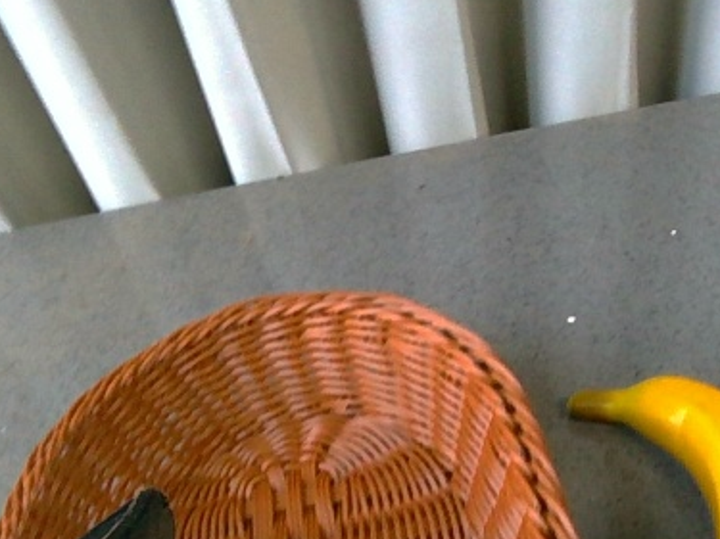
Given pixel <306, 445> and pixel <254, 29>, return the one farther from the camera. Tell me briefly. It's pixel <254, 29>.
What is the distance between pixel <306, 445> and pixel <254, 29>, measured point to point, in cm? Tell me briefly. About 32.8 cm.
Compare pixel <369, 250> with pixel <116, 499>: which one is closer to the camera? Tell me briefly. Pixel <116, 499> is closest.
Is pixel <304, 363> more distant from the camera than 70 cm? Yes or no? No
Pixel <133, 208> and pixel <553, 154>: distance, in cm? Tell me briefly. Estimated: 35.3 cm.
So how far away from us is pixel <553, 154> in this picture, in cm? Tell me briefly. Estimated at 60.9 cm.
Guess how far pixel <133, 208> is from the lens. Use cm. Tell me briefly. It's roughly 67.4 cm from the lens.
